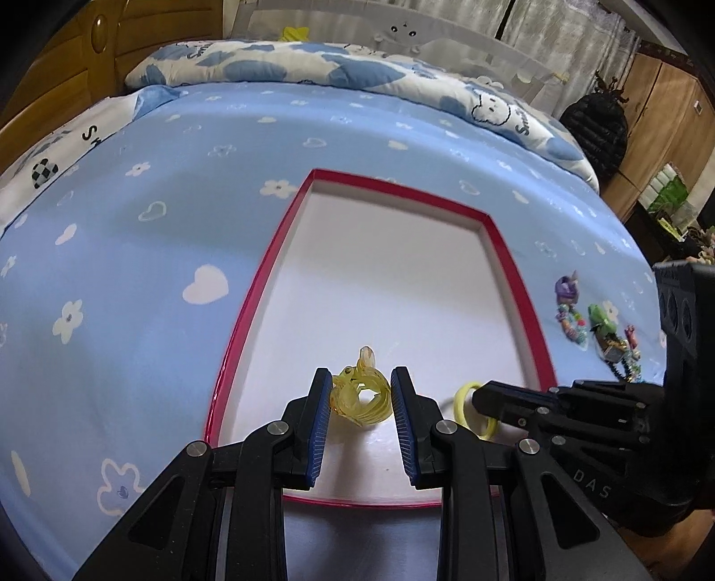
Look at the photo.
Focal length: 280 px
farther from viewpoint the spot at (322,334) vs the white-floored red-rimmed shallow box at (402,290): The white-floored red-rimmed shallow box at (402,290)
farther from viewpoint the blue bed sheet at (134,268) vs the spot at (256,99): The spot at (256,99)
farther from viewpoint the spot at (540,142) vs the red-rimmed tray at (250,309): The spot at (540,142)
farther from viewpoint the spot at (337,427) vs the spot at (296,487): The spot at (337,427)
